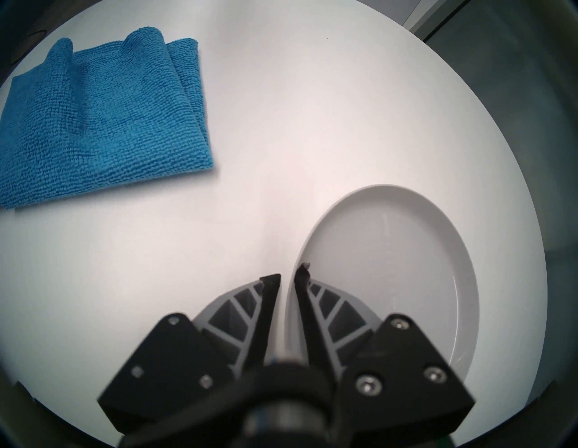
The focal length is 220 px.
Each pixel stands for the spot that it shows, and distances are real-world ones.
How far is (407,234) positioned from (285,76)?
16.7 centimetres

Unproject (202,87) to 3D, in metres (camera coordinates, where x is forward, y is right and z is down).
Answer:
(0.149, -0.060, -0.094)

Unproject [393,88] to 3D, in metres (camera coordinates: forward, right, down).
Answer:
(0.237, 0.125, -0.152)

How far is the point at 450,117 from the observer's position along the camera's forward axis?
0.28 m

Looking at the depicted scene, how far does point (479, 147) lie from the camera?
0.29 m

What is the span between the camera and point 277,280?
4.62 inches

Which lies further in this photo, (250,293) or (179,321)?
(250,293)

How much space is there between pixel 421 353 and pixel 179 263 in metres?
0.12

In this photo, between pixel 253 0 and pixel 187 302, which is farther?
pixel 253 0

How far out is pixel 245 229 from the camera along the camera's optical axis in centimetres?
13.4

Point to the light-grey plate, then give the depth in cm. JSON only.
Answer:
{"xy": [391, 250], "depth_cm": 16.0}

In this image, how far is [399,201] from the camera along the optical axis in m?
0.17

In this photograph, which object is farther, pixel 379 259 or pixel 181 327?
pixel 379 259

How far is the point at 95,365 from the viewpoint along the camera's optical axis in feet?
0.28

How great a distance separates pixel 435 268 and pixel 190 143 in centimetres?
20.3

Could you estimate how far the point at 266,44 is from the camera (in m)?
0.18

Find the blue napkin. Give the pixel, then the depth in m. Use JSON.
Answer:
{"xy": [99, 119], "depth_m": 0.106}

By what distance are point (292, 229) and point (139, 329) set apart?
103 millimetres

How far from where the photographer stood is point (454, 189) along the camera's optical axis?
9.04 inches
